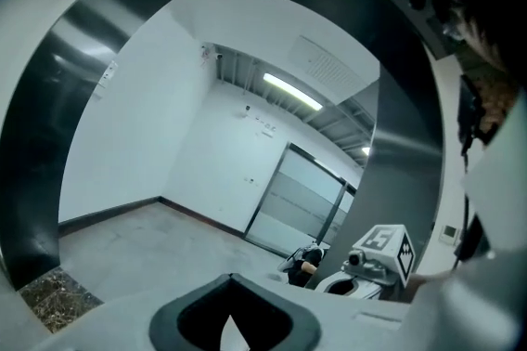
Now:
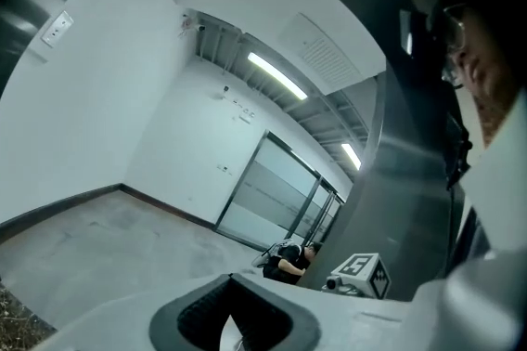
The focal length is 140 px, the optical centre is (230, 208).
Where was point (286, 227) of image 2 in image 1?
[314, 236]
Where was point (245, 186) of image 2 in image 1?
[271, 196]
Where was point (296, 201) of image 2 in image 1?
[323, 209]
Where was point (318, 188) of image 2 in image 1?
[344, 194]
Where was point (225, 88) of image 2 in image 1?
[247, 107]
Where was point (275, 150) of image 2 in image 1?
[298, 160]
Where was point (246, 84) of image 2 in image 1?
[265, 101]
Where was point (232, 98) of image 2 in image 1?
[254, 116]
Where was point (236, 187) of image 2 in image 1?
[262, 197]
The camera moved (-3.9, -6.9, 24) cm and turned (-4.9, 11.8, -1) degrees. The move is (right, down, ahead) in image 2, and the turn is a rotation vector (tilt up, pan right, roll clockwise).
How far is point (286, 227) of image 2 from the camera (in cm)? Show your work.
Same point in image 1: (314, 236)
Lens distortion: too large to triangulate
Estimated depth ≈ 376.6 cm
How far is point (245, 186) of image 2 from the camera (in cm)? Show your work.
Same point in image 1: (271, 196)
Lens distortion: small
Without the rotation = (271, 196) rotated by (4.9, -11.8, 1) degrees = (242, 185)
Disparity in x = 242 - 245 = -3 px, too small to triangulate
Estimated depth ≈ 320.9 cm
